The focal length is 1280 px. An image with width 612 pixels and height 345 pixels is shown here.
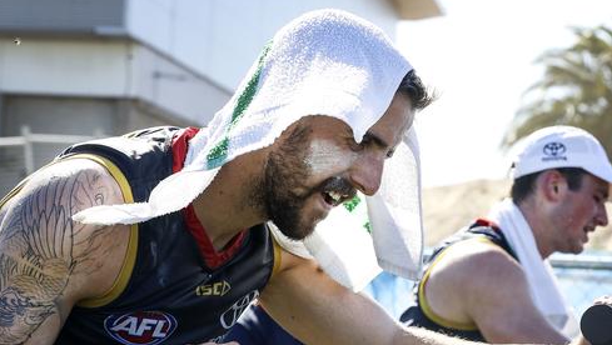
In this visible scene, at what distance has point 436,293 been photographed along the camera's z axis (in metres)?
4.82

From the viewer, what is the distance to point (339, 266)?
3.55 meters

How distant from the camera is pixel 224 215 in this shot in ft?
10.4

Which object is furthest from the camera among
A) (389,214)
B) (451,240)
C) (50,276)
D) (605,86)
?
(605,86)

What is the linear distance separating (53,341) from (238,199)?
575 mm

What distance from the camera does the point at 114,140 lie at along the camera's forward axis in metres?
3.07

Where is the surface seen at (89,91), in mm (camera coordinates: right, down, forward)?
(-3497, -1304, 20718)

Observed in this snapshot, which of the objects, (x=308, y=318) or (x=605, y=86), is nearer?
(x=308, y=318)

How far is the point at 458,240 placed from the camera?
499 centimetres

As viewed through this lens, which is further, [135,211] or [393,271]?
[393,271]

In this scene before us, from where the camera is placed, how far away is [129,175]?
299cm

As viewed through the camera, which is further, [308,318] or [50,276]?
[308,318]

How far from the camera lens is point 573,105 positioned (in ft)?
80.1

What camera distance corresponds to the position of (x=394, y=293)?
5755 millimetres

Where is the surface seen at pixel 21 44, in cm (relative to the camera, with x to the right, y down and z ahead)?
(-464, -210, 2095)

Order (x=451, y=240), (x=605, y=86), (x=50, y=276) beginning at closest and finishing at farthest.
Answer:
(x=50, y=276), (x=451, y=240), (x=605, y=86)

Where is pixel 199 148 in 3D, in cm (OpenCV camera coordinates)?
(-25, -6, 305)

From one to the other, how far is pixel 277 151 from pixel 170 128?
0.47m

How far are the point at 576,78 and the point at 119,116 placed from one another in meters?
9.19

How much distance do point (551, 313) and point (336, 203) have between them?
7.48ft

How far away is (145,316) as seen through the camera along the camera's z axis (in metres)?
3.05

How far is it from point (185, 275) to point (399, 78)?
27.7 inches

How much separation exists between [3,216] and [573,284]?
11.6 ft
